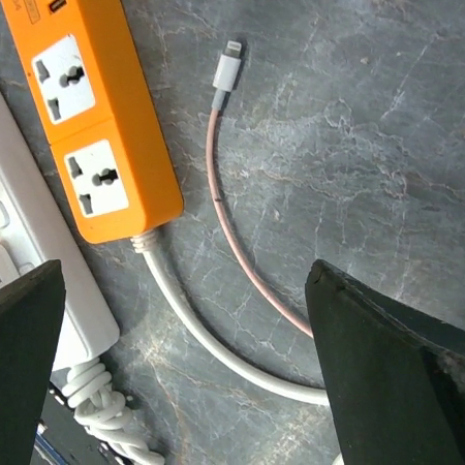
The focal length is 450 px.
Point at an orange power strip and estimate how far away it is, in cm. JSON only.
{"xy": [62, 5], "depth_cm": 20.4}
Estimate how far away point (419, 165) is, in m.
0.17
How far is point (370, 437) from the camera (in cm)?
9.8
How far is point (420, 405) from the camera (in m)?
0.08
